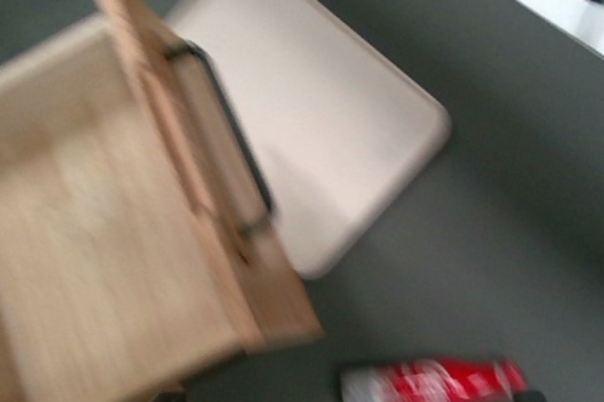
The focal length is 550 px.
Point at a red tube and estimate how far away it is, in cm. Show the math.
Position in the image: (431, 388)
Endpoints: (340, 397), (524, 380)
Span in the image = sqrt((524 - 340)^2 + (397 - 380)^2) = 185 px
True span: about 20.3 cm
Distance = focal length * true span / span in the image = 550 * 20.3 / 185 = 60.4 cm
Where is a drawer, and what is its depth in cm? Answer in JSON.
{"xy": [75, 256], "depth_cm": 42.6}
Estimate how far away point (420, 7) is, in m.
0.69
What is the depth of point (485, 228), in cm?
64.3
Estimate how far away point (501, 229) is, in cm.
64.0
